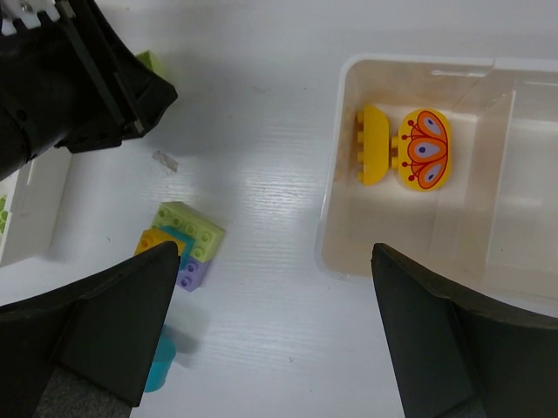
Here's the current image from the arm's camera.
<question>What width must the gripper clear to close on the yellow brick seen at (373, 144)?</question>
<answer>The width of the yellow brick seen at (373, 144) is 2.4 centimeters.</answer>
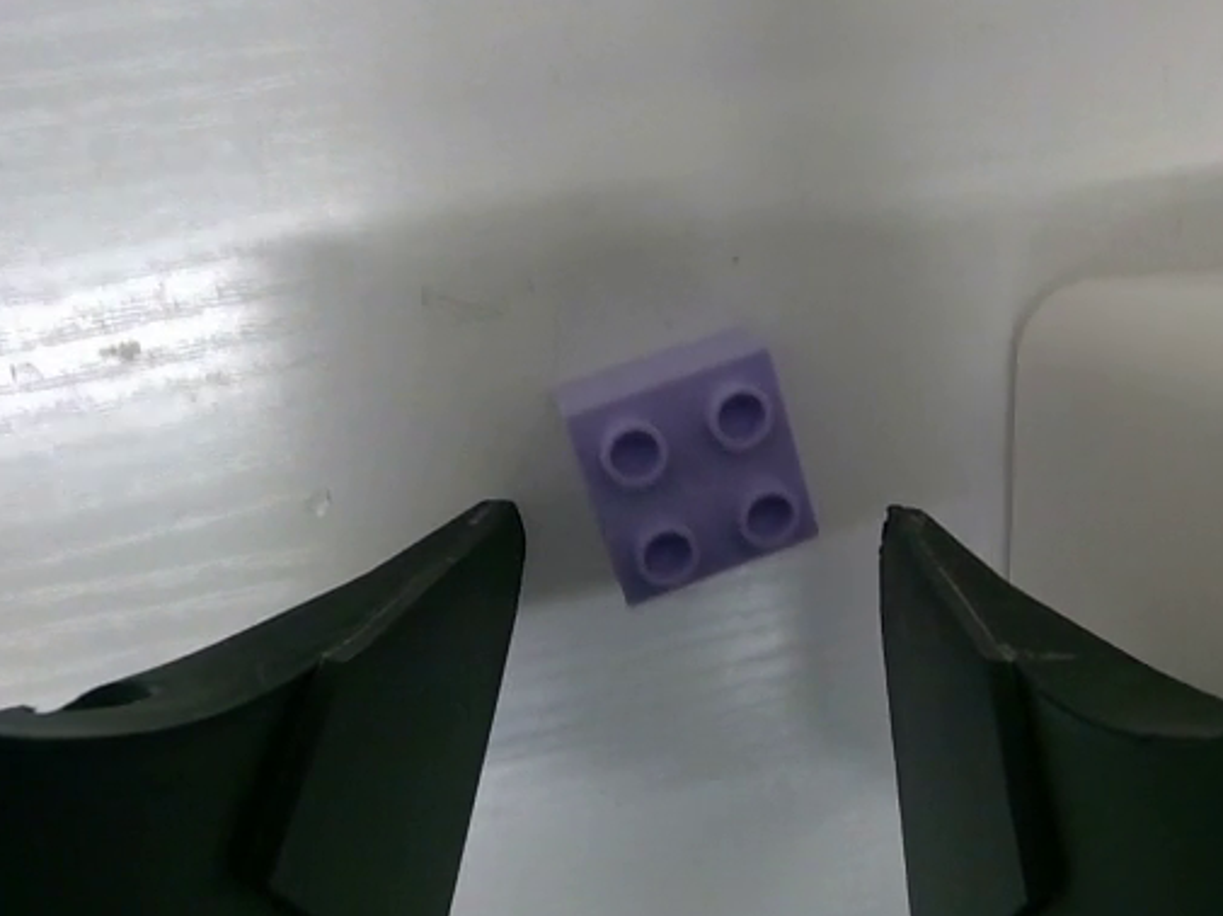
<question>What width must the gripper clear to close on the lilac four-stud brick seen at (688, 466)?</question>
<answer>The width of the lilac four-stud brick seen at (688, 466) is 3.0 centimeters.</answer>
